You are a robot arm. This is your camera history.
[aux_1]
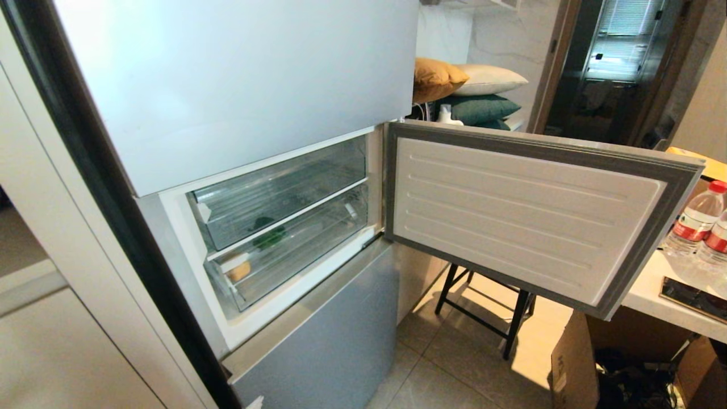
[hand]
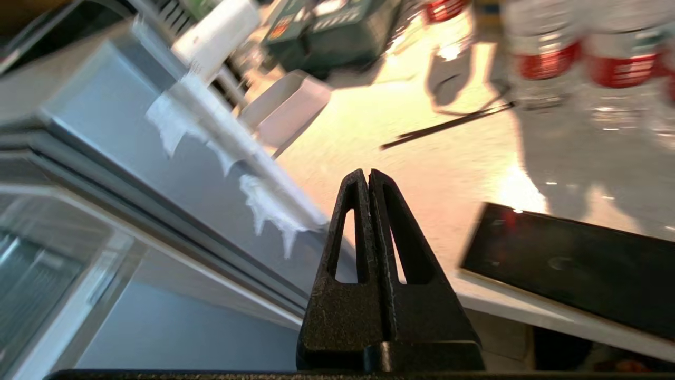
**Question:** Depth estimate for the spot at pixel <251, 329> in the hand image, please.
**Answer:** The spot at pixel <251, 329> in the hand image sits about 94.8 centimetres away.

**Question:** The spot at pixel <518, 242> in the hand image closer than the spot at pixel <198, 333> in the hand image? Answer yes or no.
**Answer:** Yes.

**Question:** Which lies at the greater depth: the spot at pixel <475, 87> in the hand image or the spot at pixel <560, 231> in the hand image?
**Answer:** Looks like the spot at pixel <475, 87> in the hand image.

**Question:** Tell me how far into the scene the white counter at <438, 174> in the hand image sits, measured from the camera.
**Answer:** Maybe 43.2 centimetres.

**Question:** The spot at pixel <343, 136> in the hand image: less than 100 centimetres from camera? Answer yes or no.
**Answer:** Yes.

